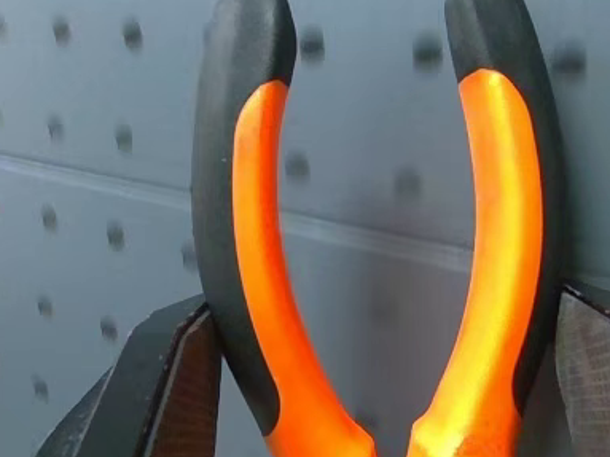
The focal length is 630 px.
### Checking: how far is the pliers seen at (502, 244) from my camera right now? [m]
0.090 m

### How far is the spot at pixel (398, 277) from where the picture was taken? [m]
0.122 m

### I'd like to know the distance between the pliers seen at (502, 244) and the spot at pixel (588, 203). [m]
0.027 m

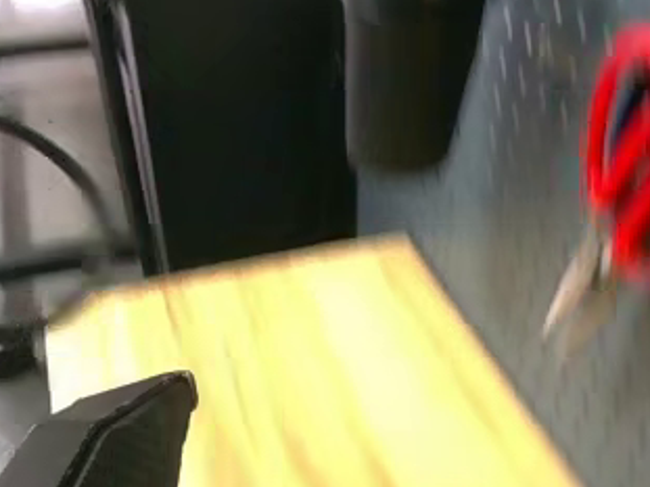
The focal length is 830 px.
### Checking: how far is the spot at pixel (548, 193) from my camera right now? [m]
0.428 m

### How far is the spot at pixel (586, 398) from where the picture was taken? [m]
0.432 m

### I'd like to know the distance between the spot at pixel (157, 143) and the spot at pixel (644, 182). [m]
0.590 m

